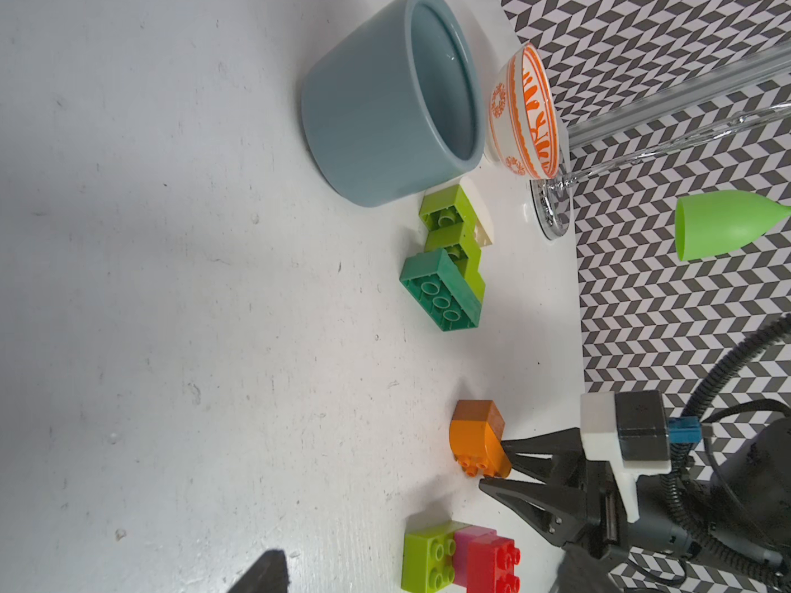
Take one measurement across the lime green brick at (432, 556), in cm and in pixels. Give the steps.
Actual size ≈ 3.5 cm
Opposite edges: (403, 548), (452, 562)
Size in the image = √((452 - 403)² + (562 - 548)²) = 51 px
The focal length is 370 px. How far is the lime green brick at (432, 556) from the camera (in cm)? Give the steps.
Depth = focal length · actual size / size in the image = 370 · 3.5 / 51 = 25.4 cm
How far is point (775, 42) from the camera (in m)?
0.584
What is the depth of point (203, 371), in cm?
15.3
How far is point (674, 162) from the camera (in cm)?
69.6
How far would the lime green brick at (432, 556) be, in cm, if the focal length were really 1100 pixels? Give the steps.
Depth = focal length · actual size / size in the image = 1100 · 3.5 / 51 = 75.5 cm
